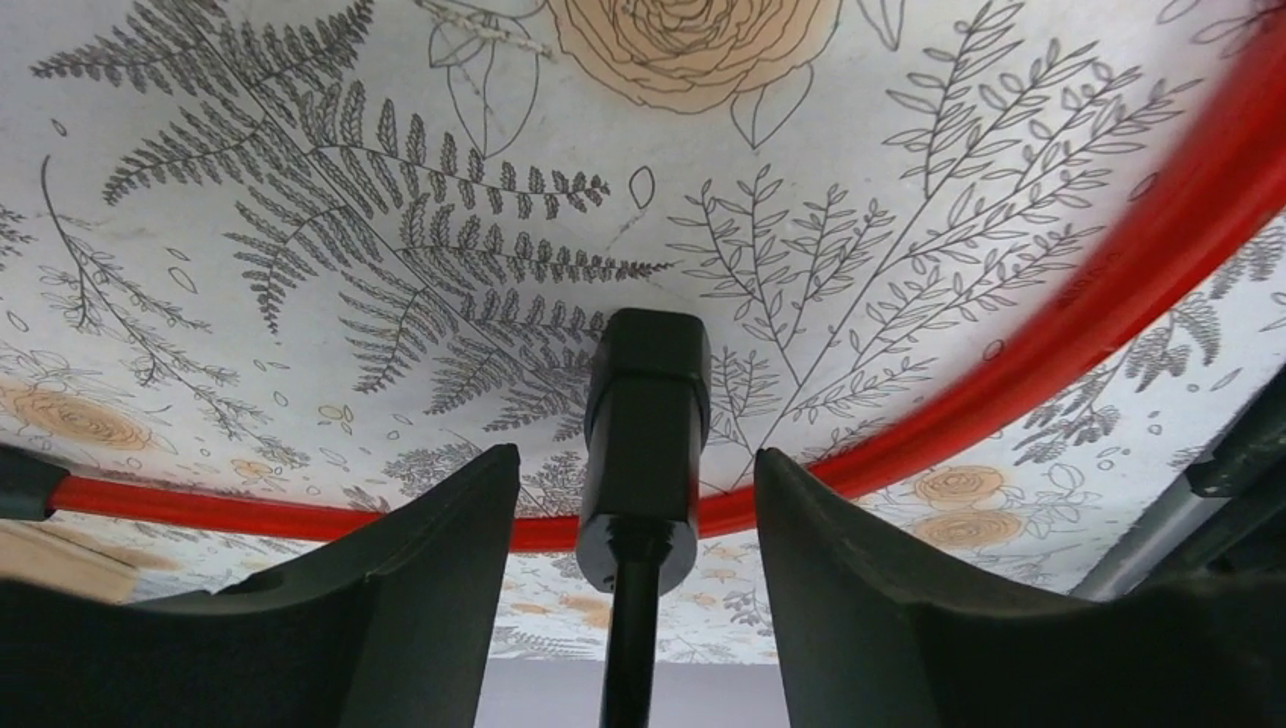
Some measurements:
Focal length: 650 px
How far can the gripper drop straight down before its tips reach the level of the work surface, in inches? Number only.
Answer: 0.9
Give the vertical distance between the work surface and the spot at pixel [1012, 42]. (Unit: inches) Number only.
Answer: 0.0
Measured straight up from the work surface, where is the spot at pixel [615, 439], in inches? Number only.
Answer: 1.2
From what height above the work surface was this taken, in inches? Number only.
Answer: 3.6
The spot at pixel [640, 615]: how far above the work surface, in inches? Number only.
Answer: 2.4
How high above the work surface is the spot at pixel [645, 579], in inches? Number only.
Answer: 2.2
